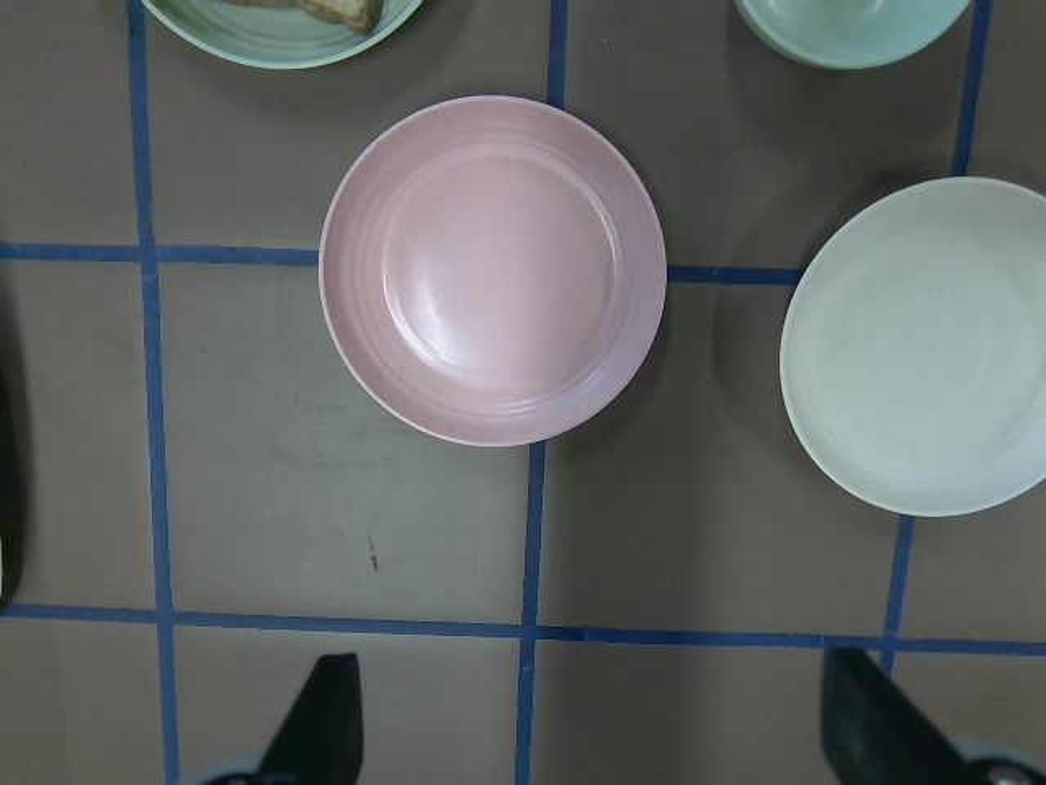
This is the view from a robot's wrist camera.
30 centimeters wide hole, the pink plate at <492, 249> pass or not
Write 1 for yes and 0 for no.
1
Can you measure the white plate at <912, 342> to the pink plate at <492, 249>? Answer in cm. No need to be exact.
26 centimeters
